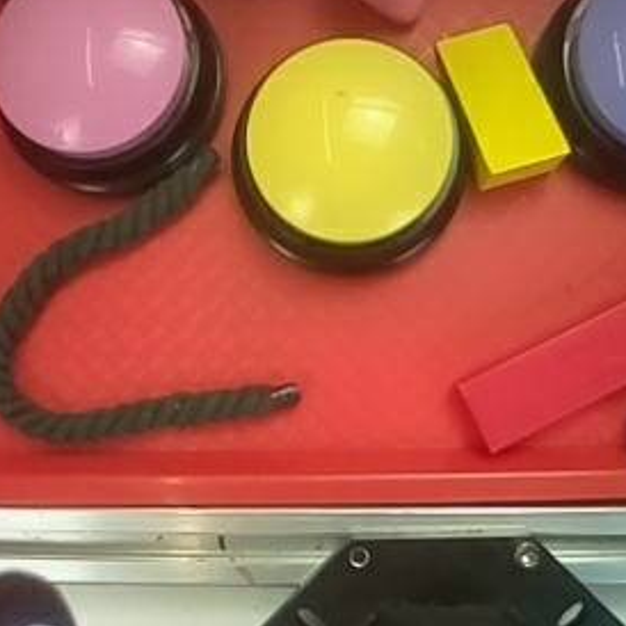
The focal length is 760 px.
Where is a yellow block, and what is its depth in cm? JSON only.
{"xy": [501, 103], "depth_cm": 27.6}
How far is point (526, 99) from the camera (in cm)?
27.7
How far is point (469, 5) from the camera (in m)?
0.295
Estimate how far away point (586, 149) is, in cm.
28.0
